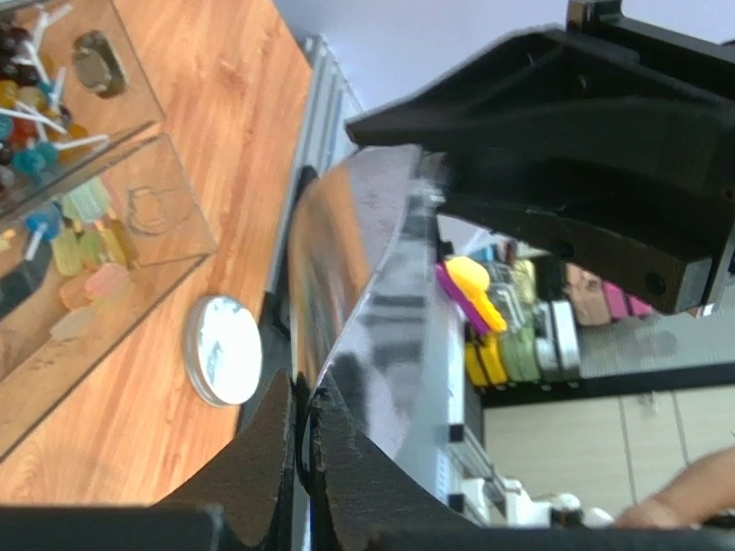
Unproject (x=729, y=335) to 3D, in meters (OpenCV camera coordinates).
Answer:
(2.158, 0.368, 4.133)

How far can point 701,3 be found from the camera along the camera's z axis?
796mm

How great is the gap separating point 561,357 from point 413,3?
12.256ft

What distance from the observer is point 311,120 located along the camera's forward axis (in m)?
0.751

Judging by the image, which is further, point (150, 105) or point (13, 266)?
point (150, 105)

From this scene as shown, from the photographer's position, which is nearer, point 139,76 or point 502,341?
point 139,76

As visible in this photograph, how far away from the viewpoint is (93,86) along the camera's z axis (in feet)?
1.210

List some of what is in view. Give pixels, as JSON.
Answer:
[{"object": "scoop", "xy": [380, 311]}]

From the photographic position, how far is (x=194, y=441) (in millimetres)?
458

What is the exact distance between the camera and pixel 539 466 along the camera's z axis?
165.75 inches

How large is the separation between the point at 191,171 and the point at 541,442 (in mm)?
4145

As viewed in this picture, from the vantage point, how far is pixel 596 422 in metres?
4.250

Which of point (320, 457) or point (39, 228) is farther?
point (39, 228)

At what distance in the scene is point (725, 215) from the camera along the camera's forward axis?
0.202 metres

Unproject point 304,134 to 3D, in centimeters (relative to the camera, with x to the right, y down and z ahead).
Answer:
(-7.1, -15.4, 72.7)

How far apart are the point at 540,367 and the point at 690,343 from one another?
0.891m

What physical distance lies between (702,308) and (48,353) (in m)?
0.316

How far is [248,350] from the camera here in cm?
52.0
